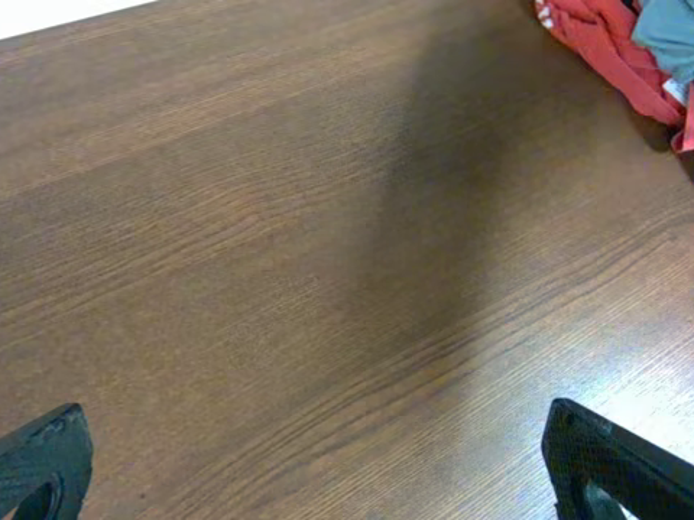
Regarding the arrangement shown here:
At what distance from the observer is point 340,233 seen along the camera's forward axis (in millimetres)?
371

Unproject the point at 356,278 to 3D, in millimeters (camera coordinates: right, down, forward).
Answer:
(7, 14, 360)

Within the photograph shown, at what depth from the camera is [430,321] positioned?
35.9cm

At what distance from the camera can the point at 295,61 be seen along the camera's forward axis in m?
0.42

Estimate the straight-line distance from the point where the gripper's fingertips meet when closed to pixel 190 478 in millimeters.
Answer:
235

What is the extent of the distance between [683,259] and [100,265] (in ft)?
1.60

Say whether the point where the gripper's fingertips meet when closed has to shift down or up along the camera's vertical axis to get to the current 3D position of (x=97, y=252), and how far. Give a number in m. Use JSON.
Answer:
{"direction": "up", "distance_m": 0.040}

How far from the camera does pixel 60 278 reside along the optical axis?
1.025ft

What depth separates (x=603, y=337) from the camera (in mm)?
386

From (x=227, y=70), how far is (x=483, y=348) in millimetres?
316

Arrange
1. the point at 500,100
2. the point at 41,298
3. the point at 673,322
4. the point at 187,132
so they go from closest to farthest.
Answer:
the point at 41,298, the point at 187,132, the point at 673,322, the point at 500,100

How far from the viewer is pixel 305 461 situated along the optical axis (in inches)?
11.97

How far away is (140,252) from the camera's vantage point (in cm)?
33.1

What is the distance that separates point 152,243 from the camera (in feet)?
1.10

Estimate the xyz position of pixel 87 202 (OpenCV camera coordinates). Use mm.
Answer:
(-192, -42, 336)

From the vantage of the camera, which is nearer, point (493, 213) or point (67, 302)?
point (67, 302)

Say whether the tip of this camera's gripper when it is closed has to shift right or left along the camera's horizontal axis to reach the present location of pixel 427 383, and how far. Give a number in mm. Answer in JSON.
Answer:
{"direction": "right", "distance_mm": 63}

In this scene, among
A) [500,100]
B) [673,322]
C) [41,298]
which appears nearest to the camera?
[41,298]

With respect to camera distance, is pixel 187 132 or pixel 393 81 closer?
pixel 187 132

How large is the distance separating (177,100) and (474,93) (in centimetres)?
27.5

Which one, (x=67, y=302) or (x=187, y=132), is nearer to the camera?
(x=67, y=302)

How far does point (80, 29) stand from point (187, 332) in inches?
11.23

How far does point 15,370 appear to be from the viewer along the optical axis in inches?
11.26

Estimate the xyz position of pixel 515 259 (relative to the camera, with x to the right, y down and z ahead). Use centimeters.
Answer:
(13.9, 0.0, 39.6)

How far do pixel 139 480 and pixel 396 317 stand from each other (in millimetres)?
203

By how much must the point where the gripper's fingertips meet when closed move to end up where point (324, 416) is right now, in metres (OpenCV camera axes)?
(-0.009, 0.072, 0.222)

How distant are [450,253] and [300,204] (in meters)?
0.13
